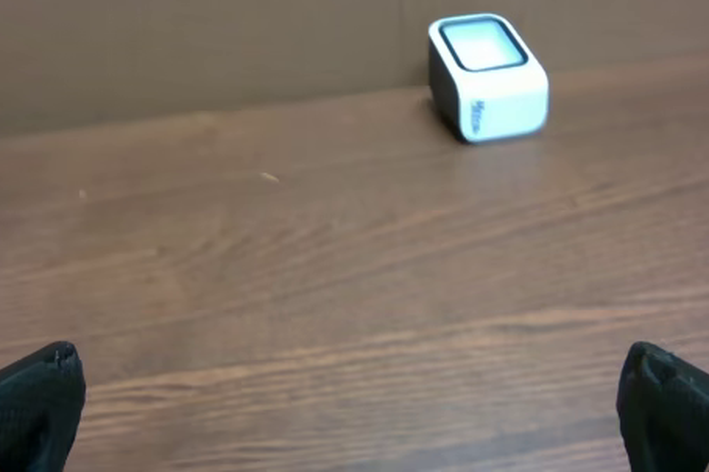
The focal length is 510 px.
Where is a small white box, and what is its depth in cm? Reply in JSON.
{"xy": [488, 80], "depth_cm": 46.8}
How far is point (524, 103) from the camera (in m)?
0.48
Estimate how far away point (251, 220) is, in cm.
41.1
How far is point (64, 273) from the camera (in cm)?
37.0
